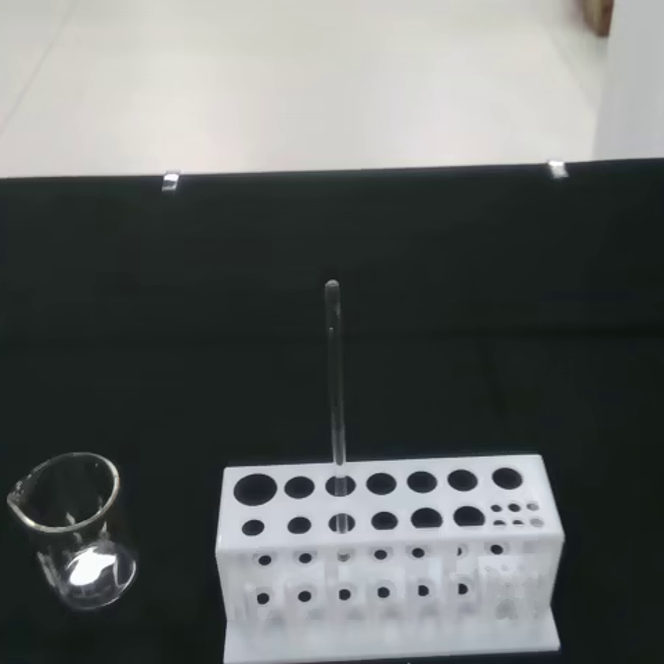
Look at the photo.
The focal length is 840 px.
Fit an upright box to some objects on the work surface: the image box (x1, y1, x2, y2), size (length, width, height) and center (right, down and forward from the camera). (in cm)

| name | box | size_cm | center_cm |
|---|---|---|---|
| glass beaker | [7, 452, 137, 610] | [7.1, 6.7, 9.7] | [-17.8, 14.3, 61.0] |

